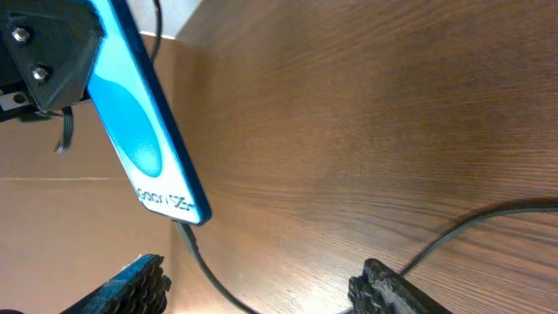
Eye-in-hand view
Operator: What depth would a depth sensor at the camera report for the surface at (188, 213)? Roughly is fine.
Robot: around 16 centimetres
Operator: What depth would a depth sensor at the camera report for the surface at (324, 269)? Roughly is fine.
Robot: around 34 centimetres
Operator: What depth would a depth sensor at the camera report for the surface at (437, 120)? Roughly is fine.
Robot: around 23 centimetres
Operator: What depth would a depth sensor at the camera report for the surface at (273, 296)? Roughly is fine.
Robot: around 42 centimetres
